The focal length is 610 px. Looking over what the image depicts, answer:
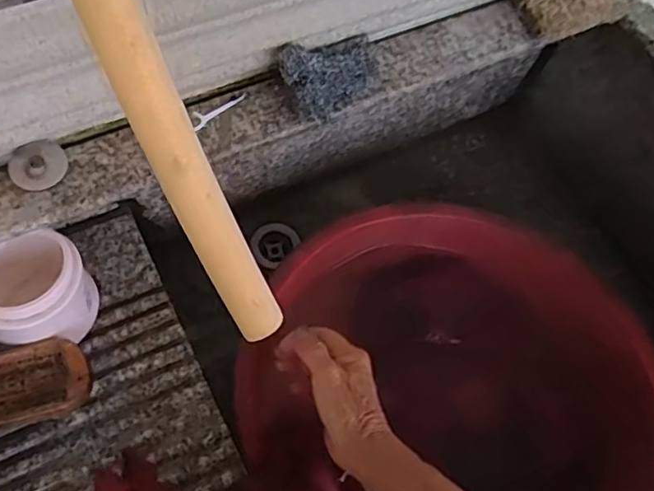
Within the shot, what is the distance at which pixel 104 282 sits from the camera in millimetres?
547

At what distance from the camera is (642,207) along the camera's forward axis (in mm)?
738

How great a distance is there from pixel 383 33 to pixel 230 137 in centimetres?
18.8

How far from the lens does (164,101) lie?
0.22m

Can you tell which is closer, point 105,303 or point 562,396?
point 105,303

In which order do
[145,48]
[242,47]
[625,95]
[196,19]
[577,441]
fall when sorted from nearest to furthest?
[145,48]
[196,19]
[242,47]
[577,441]
[625,95]

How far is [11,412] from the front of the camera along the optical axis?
17.06 inches

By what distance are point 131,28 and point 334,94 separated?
35.1 centimetres

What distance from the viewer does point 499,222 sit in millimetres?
621

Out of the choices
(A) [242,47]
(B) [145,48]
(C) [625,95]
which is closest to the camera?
(B) [145,48]

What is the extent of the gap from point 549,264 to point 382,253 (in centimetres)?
15.2

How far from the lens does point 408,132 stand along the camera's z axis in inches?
30.35

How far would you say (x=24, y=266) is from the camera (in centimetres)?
51.3

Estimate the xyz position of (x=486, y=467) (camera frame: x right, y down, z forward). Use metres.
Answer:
(0.148, 0.211, 0.609)

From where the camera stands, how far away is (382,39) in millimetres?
598

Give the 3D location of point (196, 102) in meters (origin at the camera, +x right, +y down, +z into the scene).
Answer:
(-0.118, -0.128, 0.534)

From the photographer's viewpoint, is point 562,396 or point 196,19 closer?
point 196,19

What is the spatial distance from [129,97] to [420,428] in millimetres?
506

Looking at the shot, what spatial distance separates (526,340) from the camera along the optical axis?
607mm

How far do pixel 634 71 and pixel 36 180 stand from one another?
58.8 cm

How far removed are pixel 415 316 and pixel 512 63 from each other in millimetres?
327

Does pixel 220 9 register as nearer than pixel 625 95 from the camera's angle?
Yes

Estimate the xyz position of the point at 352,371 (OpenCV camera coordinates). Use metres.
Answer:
(0.018, 0.096, 0.474)
